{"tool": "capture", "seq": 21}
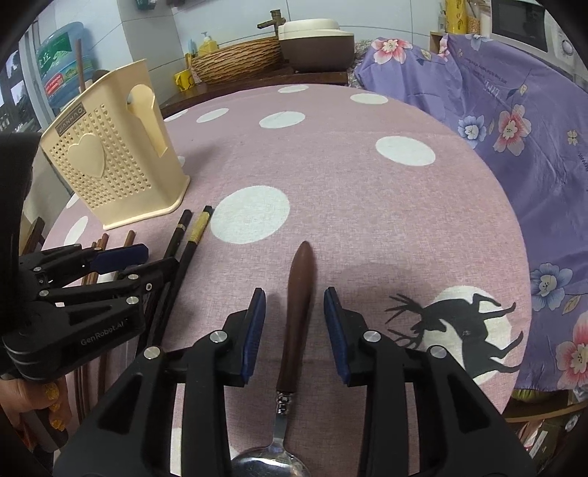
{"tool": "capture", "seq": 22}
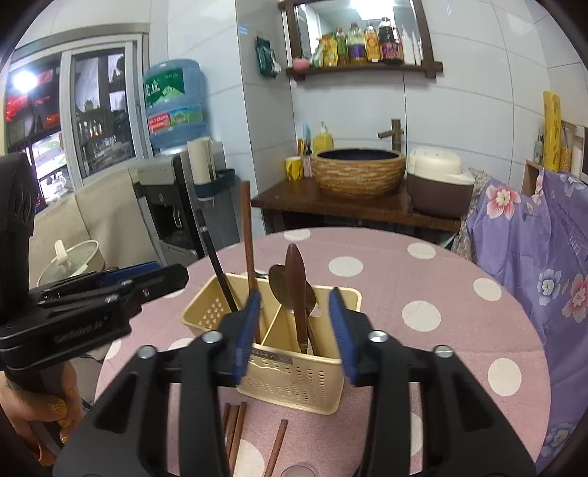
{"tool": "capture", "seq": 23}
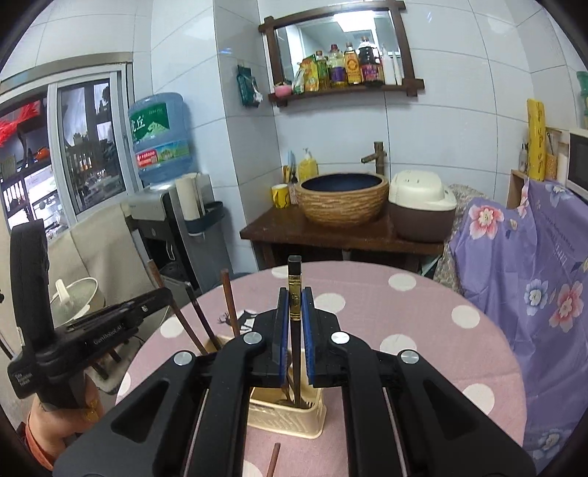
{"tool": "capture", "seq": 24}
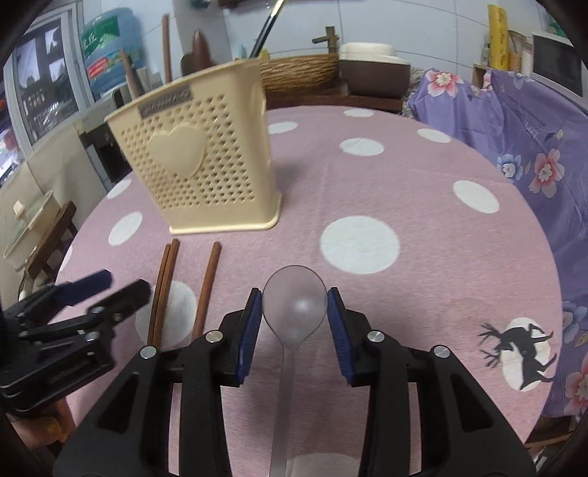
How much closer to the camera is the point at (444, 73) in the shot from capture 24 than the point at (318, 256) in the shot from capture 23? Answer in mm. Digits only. 619
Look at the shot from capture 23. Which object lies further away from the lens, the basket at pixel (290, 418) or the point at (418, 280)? point at (418, 280)
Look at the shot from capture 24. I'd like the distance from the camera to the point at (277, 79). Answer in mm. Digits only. 639
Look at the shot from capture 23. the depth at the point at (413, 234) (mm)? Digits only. 640
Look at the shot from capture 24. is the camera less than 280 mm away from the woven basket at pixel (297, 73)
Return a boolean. false
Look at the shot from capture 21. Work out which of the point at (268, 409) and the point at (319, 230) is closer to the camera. point at (268, 409)
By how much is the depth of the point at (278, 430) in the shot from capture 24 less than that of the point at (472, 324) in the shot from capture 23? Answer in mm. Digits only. 229
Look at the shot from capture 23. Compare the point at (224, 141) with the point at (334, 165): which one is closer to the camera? point at (224, 141)
